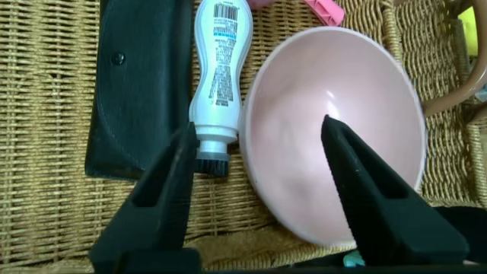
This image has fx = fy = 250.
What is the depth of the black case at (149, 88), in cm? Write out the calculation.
True span ≈ 6.3 cm
Edges: (95, 83), (189, 93)
Span in pixels = √((189 − 95)² + (93 − 83)²) = 95 px
Depth = focal length × true span ÷ span in pixels = 250 × 6.3 ÷ 95 = 16.6 cm
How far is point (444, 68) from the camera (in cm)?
25.6
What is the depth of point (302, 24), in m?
0.27
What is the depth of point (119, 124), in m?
0.16
